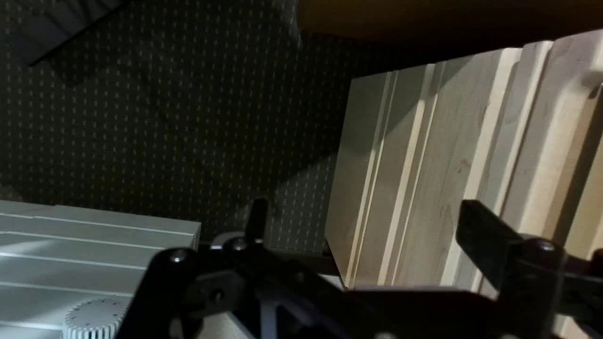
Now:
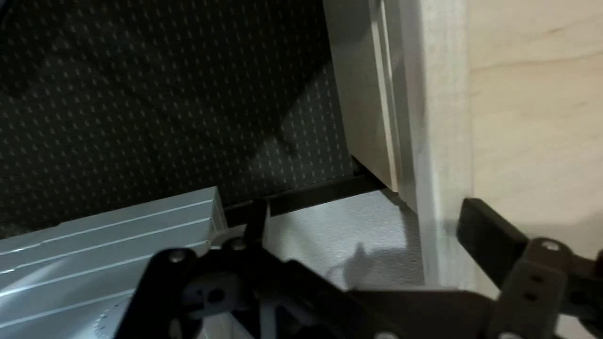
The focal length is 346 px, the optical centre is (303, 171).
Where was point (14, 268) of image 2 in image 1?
[3, 232]
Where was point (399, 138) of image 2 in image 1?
[362, 245]
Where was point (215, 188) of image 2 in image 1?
[199, 224]
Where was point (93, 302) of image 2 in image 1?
[65, 290]
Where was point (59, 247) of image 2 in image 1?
[49, 228]
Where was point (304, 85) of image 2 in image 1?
[308, 164]
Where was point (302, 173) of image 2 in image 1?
[278, 236]
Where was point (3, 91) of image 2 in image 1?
[61, 78]
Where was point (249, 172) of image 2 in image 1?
[233, 218]
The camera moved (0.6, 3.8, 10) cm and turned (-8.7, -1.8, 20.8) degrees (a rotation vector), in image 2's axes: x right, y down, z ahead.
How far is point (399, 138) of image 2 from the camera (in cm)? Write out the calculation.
Match in image 1: (362, 245)
Lens distortion: small
Without the rotation = (362, 245) rotated by (8.7, 1.8, -20.8) degrees = (385, 166)
Shift in y = 166 - 138 = 28 px
Pixels from centre = 166 - 171 = -5 px
Depth = (focal length · move down - pixels from centre · move ahead) / shift = (346 · 3.8 - (-5) · 10) / 28 = (1314.8 - (-50)) / 28 = 1364.8 / 28 = 48.7 cm
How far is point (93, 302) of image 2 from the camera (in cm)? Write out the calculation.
Match in image 1: (65, 290)
Lens distortion: small
Without the rotation = (65, 290) rotated by (8.7, 1.8, -20.8) degrees = (137, 301)
Shift in x = 137 - 93 = 44 px
Pixels from centre = 137 - 303 = -166 px
Depth = (focal length · move right - pixels from centre · move ahead) / shift = (346 · 0.6 - (-166) · 10) / 44 = (207.6 - (-1660)) / 44 = 1867.6 / 44 = 42.4 cm
